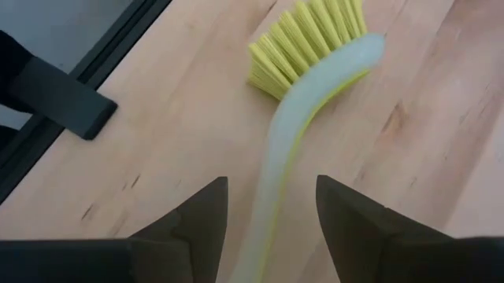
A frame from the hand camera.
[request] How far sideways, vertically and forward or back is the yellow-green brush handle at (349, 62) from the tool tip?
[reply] right: 36 mm, up: 50 mm, forward: 28 mm
